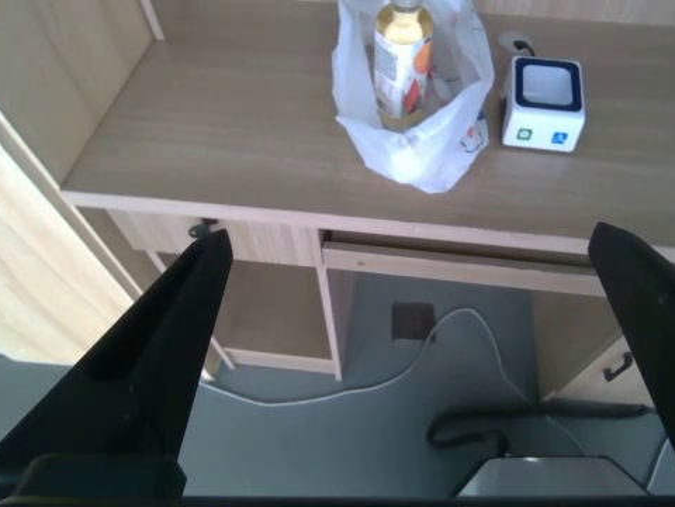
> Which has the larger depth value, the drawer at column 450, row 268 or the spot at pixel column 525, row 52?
I think the spot at pixel column 525, row 52.
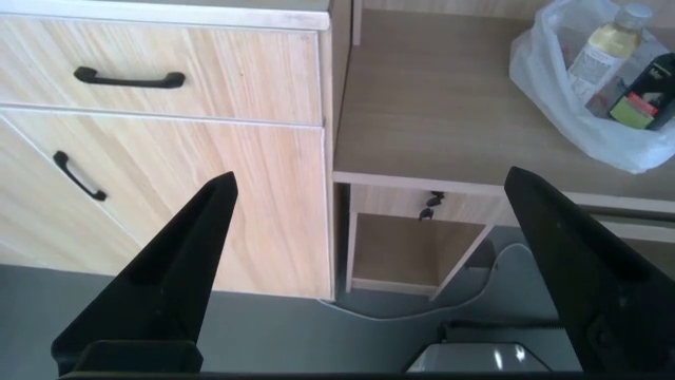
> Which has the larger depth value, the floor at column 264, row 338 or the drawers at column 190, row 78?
I think the floor.
